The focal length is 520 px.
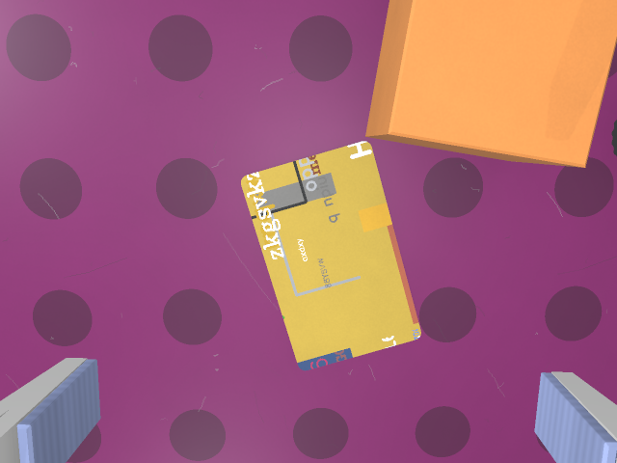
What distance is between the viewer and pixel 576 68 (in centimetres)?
14.3

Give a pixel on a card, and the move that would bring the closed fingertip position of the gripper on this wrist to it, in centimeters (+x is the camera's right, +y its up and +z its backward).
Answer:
(333,255), offset (0.8, 2.4, -10.4)

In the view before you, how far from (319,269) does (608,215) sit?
121 mm

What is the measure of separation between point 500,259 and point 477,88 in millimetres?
92

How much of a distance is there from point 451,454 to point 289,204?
132mm

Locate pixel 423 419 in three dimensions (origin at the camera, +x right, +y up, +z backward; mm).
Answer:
(50, -82, -224)

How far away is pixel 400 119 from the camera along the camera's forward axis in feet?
0.477

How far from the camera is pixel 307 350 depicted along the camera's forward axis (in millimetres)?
218

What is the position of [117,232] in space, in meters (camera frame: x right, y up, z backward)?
(-0.077, -0.001, -0.210)

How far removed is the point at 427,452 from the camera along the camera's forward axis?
22.7 centimetres

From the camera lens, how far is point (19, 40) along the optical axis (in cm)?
19.7

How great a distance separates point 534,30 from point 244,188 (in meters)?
0.116

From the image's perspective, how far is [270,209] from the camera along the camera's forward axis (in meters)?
0.208

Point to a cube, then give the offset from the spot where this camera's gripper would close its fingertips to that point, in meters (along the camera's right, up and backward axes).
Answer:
(496,76), offset (0.051, 0.077, -0.037)

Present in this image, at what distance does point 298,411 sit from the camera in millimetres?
223

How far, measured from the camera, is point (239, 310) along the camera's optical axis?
0.707 feet
